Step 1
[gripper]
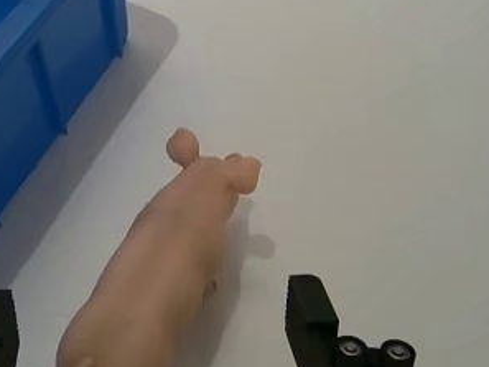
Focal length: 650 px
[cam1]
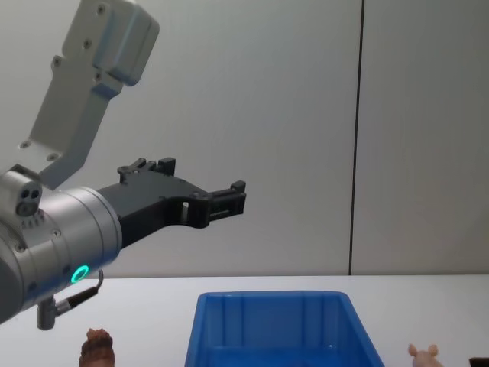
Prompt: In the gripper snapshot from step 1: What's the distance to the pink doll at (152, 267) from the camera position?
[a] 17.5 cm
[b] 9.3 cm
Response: [a] 17.5 cm

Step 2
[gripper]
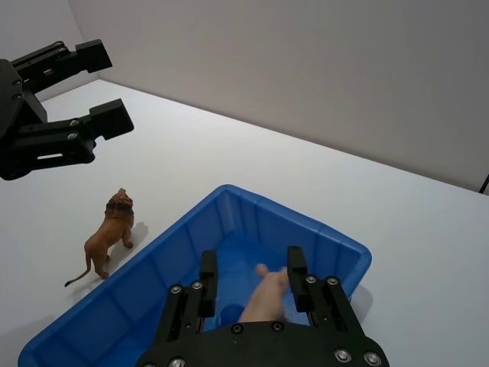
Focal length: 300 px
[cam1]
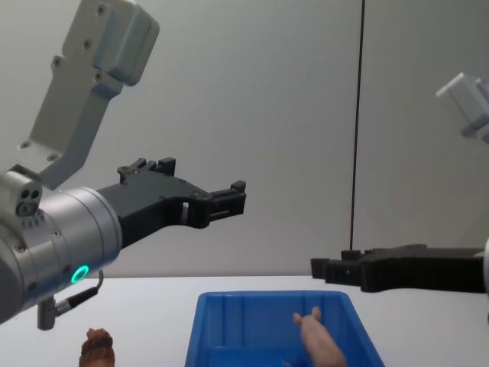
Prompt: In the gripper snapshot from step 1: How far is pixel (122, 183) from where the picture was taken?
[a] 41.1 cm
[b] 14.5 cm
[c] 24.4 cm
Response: [c] 24.4 cm

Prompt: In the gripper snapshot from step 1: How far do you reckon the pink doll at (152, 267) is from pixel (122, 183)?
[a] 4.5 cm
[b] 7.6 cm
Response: [b] 7.6 cm

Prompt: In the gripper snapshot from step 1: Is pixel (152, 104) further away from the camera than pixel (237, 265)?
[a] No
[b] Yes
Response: [b] Yes

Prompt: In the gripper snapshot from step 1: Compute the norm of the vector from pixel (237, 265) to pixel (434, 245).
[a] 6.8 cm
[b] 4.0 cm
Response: [a] 6.8 cm

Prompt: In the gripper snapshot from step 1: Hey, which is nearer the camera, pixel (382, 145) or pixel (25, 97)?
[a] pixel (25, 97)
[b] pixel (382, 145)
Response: [a] pixel (25, 97)

